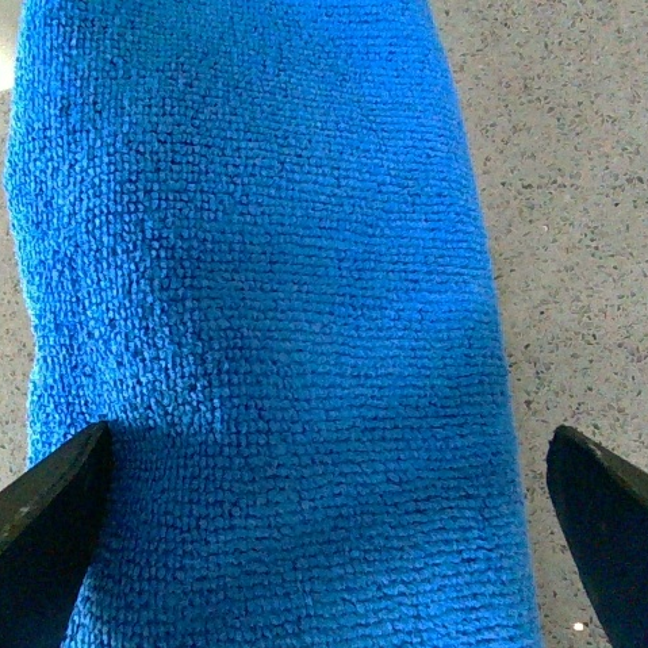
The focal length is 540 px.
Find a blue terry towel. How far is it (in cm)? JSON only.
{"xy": [249, 230], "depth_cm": 10.1}
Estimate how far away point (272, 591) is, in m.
0.09
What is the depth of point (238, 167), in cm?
10.5
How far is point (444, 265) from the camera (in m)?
0.12
